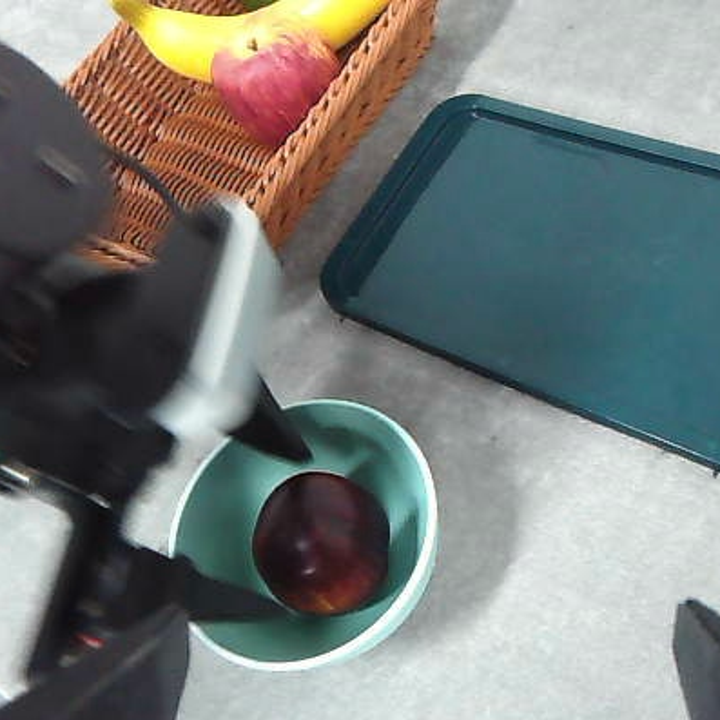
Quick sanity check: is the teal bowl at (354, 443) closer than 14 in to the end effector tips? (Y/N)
Y
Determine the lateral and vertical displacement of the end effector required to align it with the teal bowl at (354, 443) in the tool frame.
Move 3.7 cm to the left and 7.2 cm down.
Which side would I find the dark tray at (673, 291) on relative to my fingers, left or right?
Pretty sure it's right.
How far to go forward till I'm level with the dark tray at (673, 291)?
Estimated 29.9 cm.
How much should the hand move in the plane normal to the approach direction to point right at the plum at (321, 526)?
The sideways and vertical offset from the gripper's axis to the plum at (321, 526) is 4.6 cm to the left and 8.8 cm down.
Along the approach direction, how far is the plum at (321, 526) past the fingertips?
Estimated 20.0 cm.
